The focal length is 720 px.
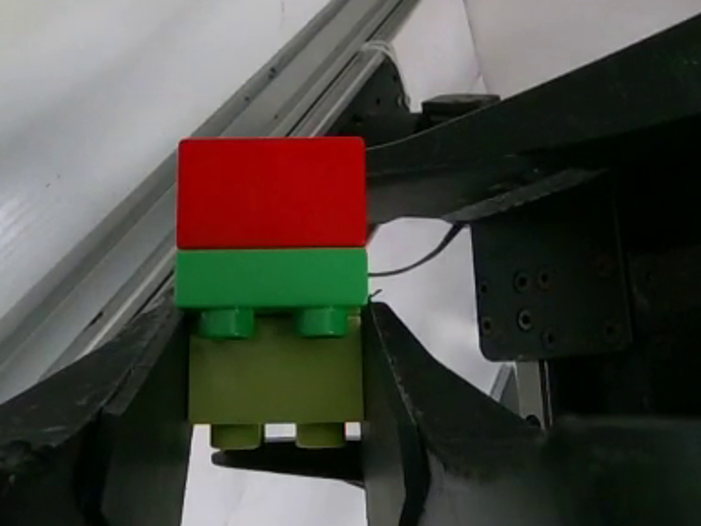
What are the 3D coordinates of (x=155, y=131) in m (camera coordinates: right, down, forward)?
(-0.107, -0.072, 0.385)

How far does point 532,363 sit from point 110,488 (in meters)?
0.140

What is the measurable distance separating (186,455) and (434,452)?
68 mm

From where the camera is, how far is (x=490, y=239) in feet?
0.661

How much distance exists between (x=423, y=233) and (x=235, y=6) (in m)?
0.327

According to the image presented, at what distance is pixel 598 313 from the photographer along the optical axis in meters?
0.174

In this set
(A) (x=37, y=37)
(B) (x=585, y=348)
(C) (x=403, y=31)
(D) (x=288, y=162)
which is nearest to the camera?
(D) (x=288, y=162)

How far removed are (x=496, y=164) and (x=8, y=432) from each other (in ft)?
0.367

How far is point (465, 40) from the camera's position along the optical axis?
0.763m

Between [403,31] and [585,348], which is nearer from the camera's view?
[585,348]

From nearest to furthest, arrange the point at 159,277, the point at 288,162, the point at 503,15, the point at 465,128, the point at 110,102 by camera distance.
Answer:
the point at 288,162 → the point at 465,128 → the point at 110,102 → the point at 159,277 → the point at 503,15

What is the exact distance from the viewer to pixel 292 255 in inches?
4.79

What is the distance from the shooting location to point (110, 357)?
0.338ft

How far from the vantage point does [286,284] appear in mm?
121

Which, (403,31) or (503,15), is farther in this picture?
(503,15)

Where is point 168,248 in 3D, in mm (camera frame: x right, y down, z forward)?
(-107, -9, 413)

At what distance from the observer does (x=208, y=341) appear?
0.127m

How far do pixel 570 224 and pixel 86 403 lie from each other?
0.431 ft

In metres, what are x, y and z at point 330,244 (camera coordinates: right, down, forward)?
(-0.004, -0.003, 0.123)

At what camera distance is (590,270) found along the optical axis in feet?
0.577

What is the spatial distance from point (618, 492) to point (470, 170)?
12.6 cm

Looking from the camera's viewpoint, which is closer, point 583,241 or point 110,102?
point 583,241

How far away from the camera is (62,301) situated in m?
0.348
